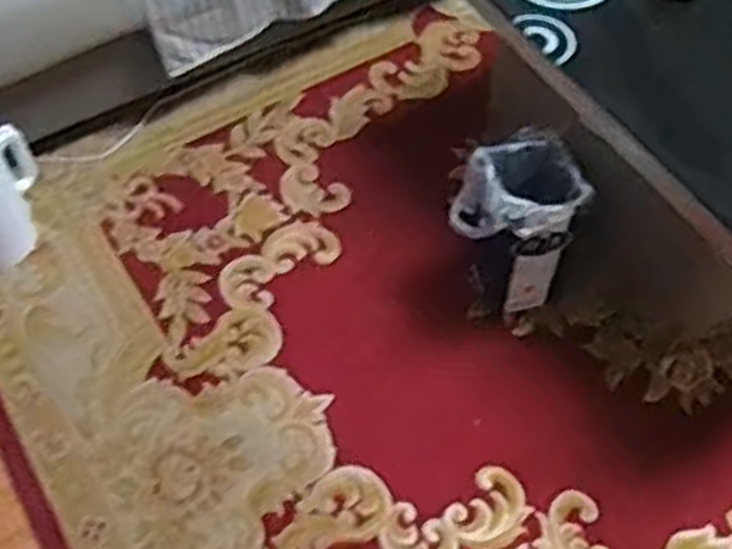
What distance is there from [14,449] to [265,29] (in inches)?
36.02

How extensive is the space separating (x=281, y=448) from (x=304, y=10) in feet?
2.816

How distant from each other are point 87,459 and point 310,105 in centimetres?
83.2

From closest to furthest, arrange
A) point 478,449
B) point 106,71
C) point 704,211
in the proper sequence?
point 704,211 → point 478,449 → point 106,71

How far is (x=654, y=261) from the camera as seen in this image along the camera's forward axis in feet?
5.243

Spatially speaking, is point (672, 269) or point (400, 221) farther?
point (400, 221)

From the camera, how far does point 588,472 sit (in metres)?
1.508

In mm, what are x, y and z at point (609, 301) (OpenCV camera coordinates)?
(415, 47, 1627)

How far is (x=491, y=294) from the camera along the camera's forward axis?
5.560ft

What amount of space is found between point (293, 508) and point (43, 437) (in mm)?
427

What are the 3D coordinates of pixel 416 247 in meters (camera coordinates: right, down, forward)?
(0.093, -0.051, 1.735)

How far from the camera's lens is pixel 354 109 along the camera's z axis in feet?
6.268

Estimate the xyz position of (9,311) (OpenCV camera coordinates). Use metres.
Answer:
(-0.629, 0.066, 1.634)

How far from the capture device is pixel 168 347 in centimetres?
161.1

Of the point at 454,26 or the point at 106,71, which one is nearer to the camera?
the point at 106,71

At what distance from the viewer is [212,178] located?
1819 mm

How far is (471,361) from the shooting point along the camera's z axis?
5.303ft

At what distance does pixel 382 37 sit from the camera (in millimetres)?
2019

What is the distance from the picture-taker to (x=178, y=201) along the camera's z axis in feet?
5.844

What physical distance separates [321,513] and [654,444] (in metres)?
0.546

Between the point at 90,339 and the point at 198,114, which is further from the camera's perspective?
the point at 198,114

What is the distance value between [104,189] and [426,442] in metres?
0.791

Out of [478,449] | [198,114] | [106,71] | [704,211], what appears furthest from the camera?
[198,114]
